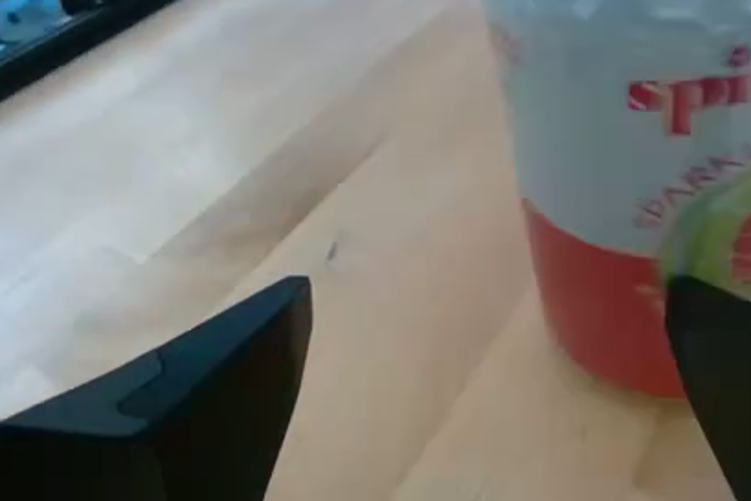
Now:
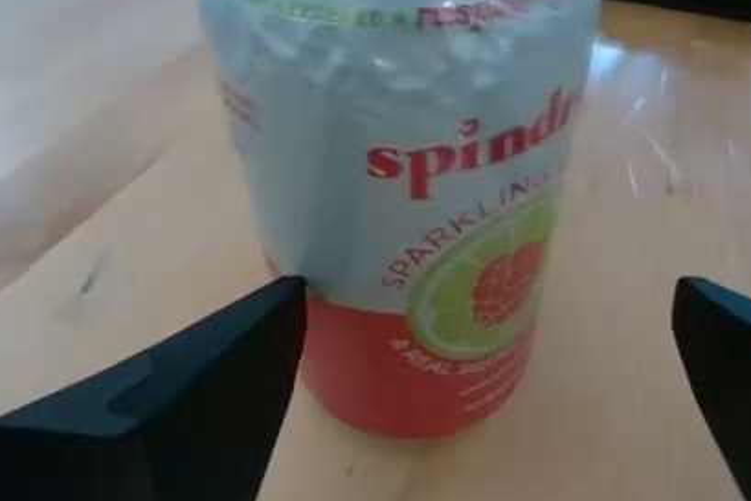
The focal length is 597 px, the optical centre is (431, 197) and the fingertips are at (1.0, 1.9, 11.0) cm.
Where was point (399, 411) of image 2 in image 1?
[638, 367]
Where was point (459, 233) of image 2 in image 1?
[722, 176]
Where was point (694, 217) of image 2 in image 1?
out of view
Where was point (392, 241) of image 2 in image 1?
[646, 179]
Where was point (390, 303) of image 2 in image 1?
[640, 246]
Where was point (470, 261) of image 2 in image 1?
[733, 208]
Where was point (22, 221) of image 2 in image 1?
[271, 203]
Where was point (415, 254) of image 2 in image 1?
[672, 194]
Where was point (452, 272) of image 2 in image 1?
[711, 218]
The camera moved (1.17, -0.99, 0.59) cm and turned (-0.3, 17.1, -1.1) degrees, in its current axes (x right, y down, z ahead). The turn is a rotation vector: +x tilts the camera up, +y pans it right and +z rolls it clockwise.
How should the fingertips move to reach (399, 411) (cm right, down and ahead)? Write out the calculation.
Same point in image 1: (638, 367)
Lens distortion: small
Without the rotation = (638, 367) rotated by (0.3, -17.1, 1.1) degrees = (449, 357)
Parallax in y = 357 - 411 = -54 px
Pixels from centre = 357 - 197 = 160 px
Depth = (focal length * move down - pixels from centre * move ahead) / parallax = (597 * (-0.99) - 160 * 0.59) / (-54) = (-591.03 - 94.4) / (-54) = -685.43 / (-54) = 12.7 cm
Right of the camera = (x - centre x) * depth / focal length = (399 - 431) * 12.7 / 597 = -0.7 cm
Down from the camera = (y - centre y) * depth / focal length = (411 - 197) * 12.7 / 597 = 4.6 cm
Offset = (right, down, depth) - fingertips = (-0.7, 4.6, 12.7) - (1.0, 1.9, 11.0) = (-1.7, 2.7, 1.7) cm
Would closing now pinch that exact spot? no
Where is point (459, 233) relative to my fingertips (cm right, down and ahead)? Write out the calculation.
Same point in image 1: (722, 176)
Lens distortion: small
Without the rotation = (722, 176) rotated by (0.3, -17.1, 1.1) degrees = (525, 178)
Parallax in x = 525 - 459 = 66 px
Pixels from centre = 525 - 431 = 94 px
Depth = (focal length * move right - pixels from centre * move ahead) / parallax = (597 * 1.17 - 94 * 0.59) / 66 = (698.49 - 55.46) / 66 = 643.03 / 66 = 9.7 cm
Right of the camera = (x - centre x) * depth / focal length = (459 - 431) * 9.7 / 597 = 0.5 cm
Down from the camera = (y - centre y) * depth / focal length = (233 - 197) * 9.7 / 597 = 0.6 cm
Offset = (right, down, depth) - fingertips = (0.5, 0.6, 9.7) - (1.0, 1.9, 11.0) = (-0.5, -1.3, -1.3) cm
Would closing now pinch that exact spot? maybe
